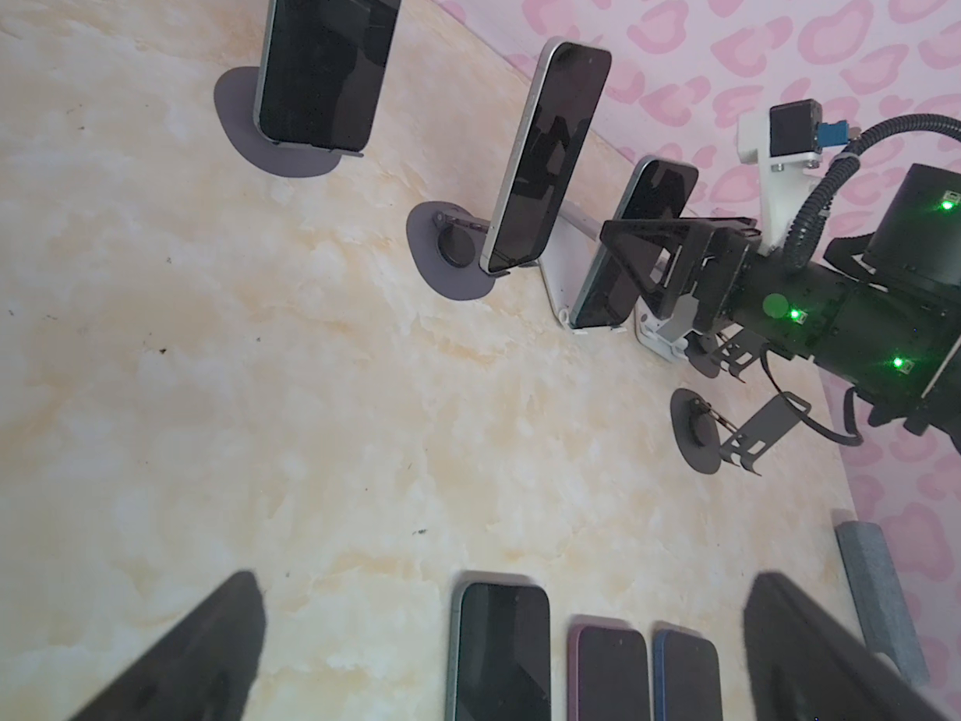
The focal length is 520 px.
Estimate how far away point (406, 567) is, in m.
0.301
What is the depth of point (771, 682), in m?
0.089
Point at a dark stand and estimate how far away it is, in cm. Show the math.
Pixel: (446, 234)
Edges: (442, 202), (461, 300)
Size in the image = sqrt((461 - 442)**2 + (300 - 202)**2) = 100 px
Actual size ~ 7.5 cm
Distance = focal length * actual size / size in the image = 520 * 7.5 / 100 = 39.0 cm
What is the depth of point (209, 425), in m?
0.266
